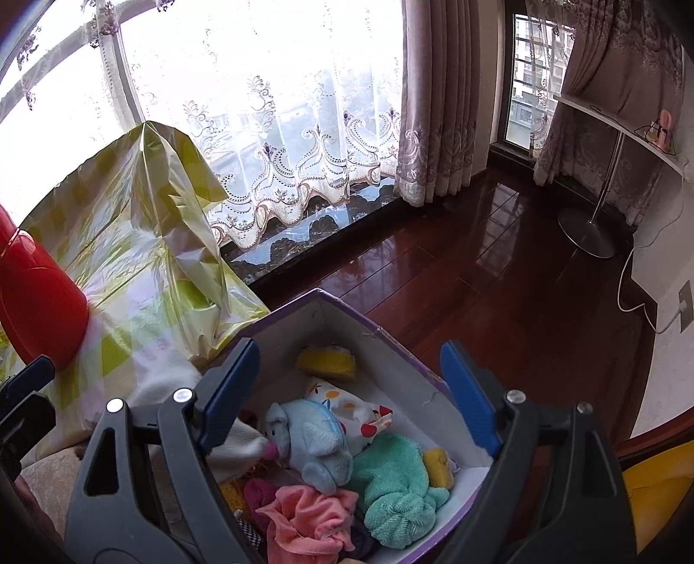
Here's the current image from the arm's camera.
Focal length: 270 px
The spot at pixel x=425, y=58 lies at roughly 26.3 in from the camera.
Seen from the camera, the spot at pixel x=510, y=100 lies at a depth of 50.3 in.
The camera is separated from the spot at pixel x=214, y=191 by 17.6 in.
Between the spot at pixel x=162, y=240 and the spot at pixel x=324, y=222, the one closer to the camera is the spot at pixel x=162, y=240.
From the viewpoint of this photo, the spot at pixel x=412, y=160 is 39.7 in away.
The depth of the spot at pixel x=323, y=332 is 11.6 in.
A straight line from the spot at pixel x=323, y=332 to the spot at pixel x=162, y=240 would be 10.4 in long.
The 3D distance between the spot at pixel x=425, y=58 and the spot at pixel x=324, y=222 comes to 31.5 in.
